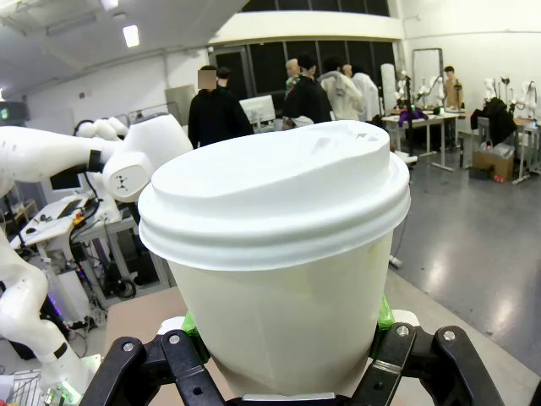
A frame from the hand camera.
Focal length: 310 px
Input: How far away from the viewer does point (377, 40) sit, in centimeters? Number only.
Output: 689.3
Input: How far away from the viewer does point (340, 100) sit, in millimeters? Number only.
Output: 3188
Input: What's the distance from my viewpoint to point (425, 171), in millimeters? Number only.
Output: 4303
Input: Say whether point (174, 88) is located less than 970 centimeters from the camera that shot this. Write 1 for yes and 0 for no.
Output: 1
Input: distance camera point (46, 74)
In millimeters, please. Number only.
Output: 3890
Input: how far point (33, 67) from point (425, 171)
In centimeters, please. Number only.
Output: 613.2
